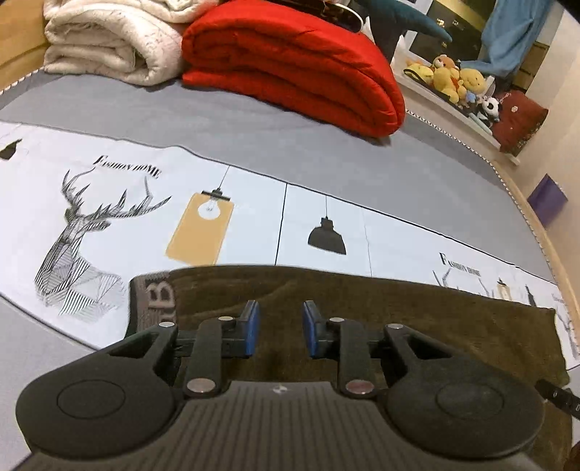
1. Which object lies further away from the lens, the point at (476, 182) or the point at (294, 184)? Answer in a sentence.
The point at (476, 182) is more distant.
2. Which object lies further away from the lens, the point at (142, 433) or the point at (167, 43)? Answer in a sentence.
The point at (167, 43) is more distant.
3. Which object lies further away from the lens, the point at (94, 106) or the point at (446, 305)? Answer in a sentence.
The point at (94, 106) is more distant.
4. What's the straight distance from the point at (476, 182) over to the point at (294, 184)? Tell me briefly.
Somewhere around 78.3cm.
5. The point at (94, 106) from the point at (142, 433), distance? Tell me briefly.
~64.1cm
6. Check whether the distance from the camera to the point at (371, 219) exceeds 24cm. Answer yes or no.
Yes.
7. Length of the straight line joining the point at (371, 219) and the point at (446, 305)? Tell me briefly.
~19.2cm
